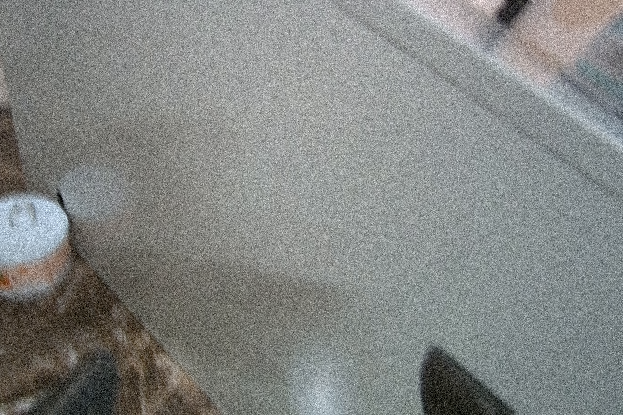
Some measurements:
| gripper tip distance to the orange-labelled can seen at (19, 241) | 30 cm. |
